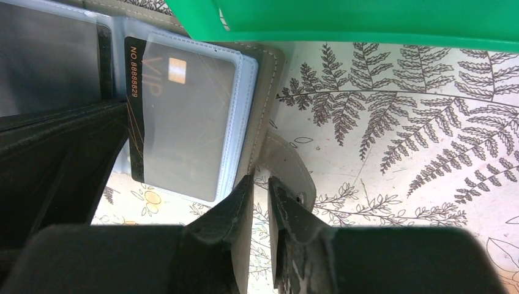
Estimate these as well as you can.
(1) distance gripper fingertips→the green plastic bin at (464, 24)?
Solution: roughly 11 centimeters
